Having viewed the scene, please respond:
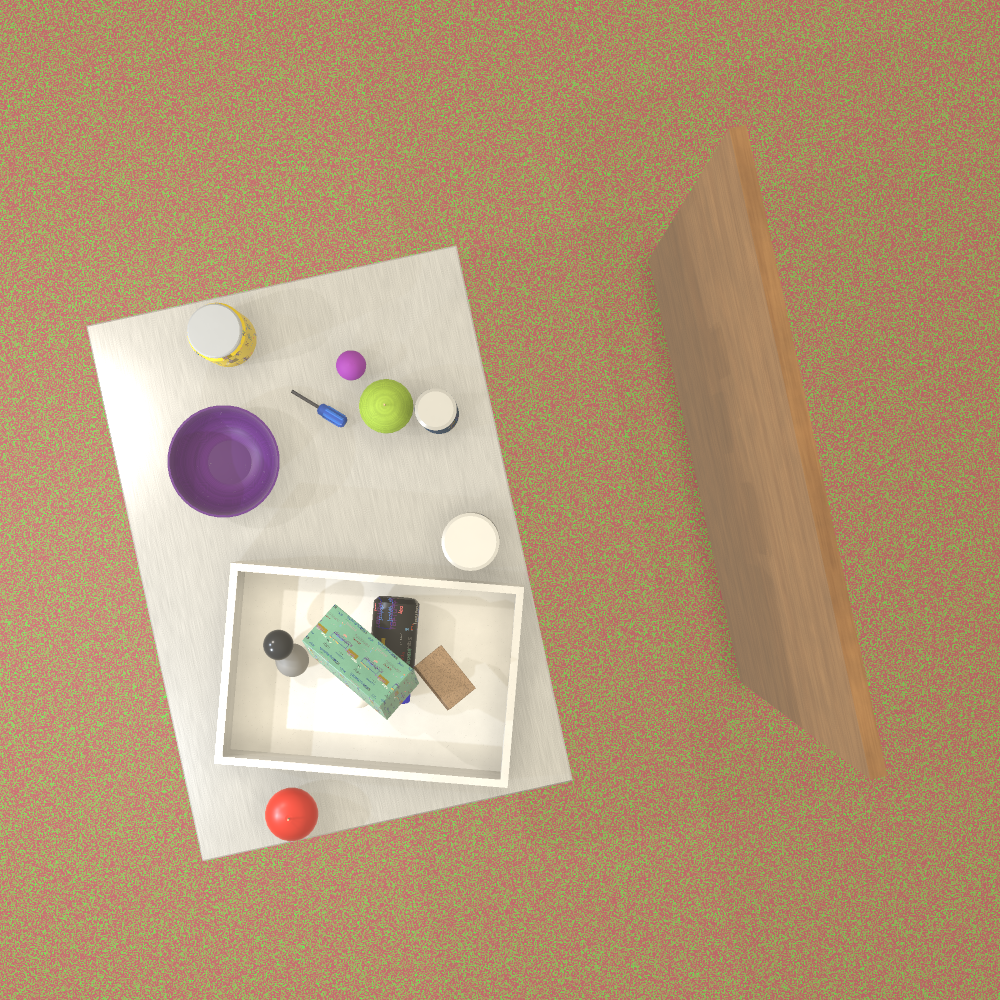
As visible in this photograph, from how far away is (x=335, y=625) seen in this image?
232.6cm

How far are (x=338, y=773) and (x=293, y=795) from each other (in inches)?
2.85

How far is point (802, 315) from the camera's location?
3.195 metres

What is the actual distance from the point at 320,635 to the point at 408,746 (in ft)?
0.745

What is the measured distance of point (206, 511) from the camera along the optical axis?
2.398 meters

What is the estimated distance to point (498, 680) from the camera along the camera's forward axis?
2.449 m

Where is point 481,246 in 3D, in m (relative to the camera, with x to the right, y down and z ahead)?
(-0.032, -0.440, 3.195)

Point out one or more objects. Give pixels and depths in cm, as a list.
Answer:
- box [444, 677]: 238.0 cm
- bowl [223, 461]: 244.8 cm

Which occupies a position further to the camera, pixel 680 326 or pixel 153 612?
pixel 680 326

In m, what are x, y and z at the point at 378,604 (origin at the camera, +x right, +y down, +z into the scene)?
(-0.158, 0.136, 2.399)

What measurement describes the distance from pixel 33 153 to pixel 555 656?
4.125 feet

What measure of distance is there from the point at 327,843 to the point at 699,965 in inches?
26.73

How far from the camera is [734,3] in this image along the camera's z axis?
10.482 feet

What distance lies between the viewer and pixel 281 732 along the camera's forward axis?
244.9cm

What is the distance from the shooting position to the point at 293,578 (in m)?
2.449

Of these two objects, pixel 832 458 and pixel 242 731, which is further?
pixel 832 458

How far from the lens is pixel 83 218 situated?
125.78 inches

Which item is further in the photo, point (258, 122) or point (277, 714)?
point (258, 122)
